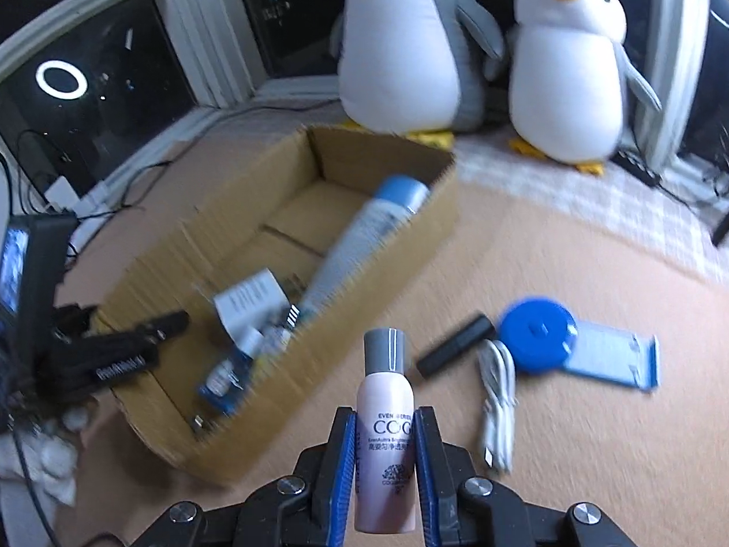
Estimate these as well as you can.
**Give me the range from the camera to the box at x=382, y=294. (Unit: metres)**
It's about 0.221 m away.

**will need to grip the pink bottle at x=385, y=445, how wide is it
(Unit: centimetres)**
1.8 cm or so.

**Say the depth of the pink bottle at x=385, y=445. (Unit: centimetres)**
Close to 10.5 cm.

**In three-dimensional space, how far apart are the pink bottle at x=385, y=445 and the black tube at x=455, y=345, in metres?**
It comes to 0.114 m.

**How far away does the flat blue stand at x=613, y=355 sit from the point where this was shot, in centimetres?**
About 19.5 cm from the camera.

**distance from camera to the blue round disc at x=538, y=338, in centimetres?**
That's 19.9 cm.

